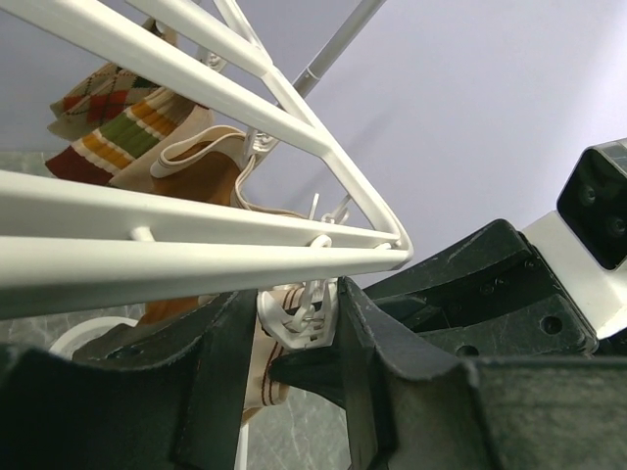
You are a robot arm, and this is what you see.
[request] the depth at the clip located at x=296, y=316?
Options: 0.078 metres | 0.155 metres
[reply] 0.155 metres
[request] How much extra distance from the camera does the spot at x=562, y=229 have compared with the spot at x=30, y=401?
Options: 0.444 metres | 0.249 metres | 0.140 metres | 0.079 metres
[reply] 0.140 metres
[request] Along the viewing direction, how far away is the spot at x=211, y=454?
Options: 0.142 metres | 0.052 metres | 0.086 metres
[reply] 0.086 metres
